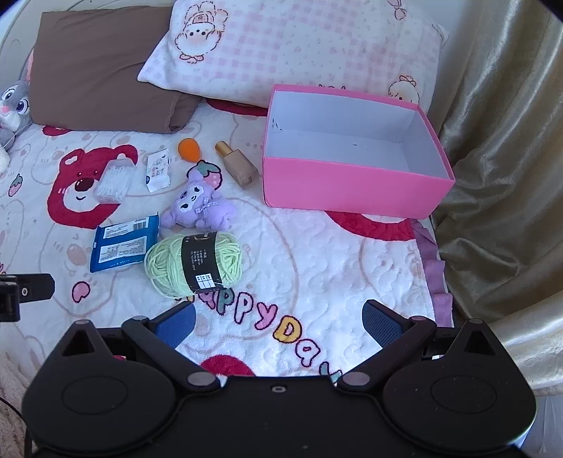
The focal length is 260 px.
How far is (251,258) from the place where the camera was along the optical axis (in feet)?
1.196

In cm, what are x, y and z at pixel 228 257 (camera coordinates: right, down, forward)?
(-5.7, 1.5, 29.7)

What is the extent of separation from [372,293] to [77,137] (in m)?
0.746

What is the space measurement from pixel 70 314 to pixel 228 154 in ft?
1.233

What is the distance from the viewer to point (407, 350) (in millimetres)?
68

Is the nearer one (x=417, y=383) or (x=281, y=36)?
(x=417, y=383)

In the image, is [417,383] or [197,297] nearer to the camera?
[417,383]

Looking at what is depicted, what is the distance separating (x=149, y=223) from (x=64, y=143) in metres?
0.452

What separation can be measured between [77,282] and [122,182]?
197mm

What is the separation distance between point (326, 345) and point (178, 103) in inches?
20.80

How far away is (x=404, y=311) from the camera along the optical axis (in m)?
0.333

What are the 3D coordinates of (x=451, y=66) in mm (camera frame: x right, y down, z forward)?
(520, -534, 520)

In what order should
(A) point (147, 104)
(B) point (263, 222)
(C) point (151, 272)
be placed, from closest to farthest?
1. (C) point (151, 272)
2. (B) point (263, 222)
3. (A) point (147, 104)

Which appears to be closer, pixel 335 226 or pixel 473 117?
pixel 335 226

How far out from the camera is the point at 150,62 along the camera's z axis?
1.345 feet

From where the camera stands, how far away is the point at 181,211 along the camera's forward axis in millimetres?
367

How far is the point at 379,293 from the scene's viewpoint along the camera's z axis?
0.345 meters

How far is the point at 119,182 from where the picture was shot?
406 mm

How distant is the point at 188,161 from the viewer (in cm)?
45.0

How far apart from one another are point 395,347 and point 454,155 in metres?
0.787

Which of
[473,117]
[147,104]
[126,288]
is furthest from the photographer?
[473,117]

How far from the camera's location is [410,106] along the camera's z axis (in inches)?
16.13

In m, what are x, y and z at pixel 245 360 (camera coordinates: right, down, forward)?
(-0.041, 0.142, 0.296)
